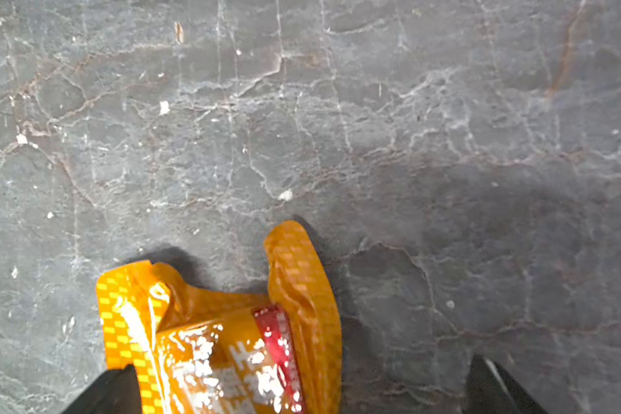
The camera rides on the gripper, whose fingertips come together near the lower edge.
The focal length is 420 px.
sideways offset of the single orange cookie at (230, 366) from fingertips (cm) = 1.8 left
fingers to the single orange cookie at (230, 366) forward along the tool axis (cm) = 1.4
